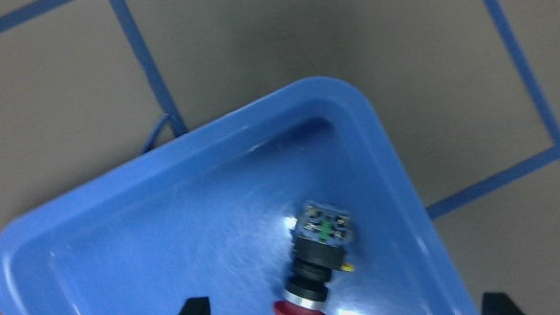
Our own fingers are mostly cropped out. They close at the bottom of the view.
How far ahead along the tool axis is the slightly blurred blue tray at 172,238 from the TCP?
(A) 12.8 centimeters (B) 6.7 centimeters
(A)
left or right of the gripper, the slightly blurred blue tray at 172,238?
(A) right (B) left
(B)
